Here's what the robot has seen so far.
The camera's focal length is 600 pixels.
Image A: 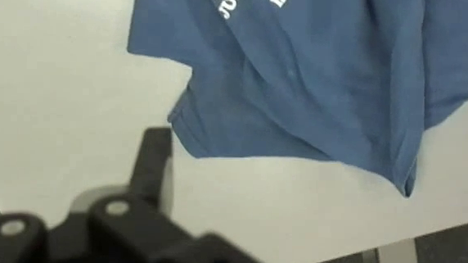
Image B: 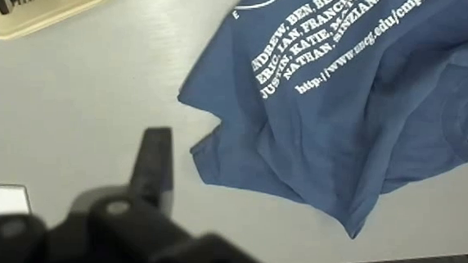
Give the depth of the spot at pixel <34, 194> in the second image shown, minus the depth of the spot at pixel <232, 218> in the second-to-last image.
14.9 cm
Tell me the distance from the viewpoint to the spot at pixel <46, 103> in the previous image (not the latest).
55.6 cm
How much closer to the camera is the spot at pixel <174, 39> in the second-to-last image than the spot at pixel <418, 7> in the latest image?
8.5 cm
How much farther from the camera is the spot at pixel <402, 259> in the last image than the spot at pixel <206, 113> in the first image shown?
27.8 cm
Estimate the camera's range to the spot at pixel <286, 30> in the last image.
60.7 cm
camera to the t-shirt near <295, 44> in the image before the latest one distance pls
49.5 cm
